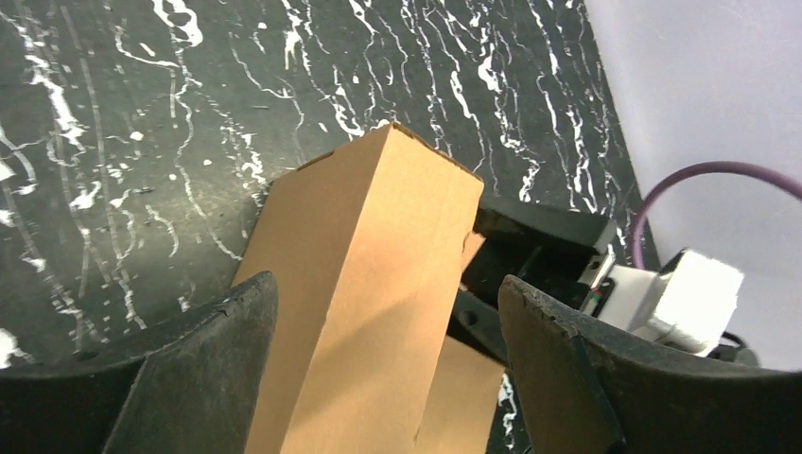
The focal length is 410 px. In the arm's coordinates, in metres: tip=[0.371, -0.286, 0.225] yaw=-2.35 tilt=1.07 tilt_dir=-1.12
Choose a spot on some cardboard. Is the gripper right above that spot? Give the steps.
Cardboard: pixel (366, 221)
Going straight down, the gripper lands at: (358, 278)
Error right in the image ≈ 0.002 m
Error up in the image ≈ 0.023 m
Image right, in the arm's axes = (cos(yaw), sin(yaw)) = (cos(-2.35), sin(-2.35)) = (-0.703, -0.711)
Image up, in the arm's axes = (-sin(yaw), cos(yaw)) = (0.711, -0.703)
Move = error right * image right + error up * image up = 0.002 * (-0.703, -0.711) + 0.023 * (0.711, -0.703) = (0.015, -0.018) m
Target = tip + move = (0.371, -0.286) + (0.015, -0.018) = (0.386, -0.304) m
Length of the move = sqrt(0.015^2 + (-0.018)^2) = 0.023 m
Lined up (within 0.02 m)? 0.023 >= 0.02, so no
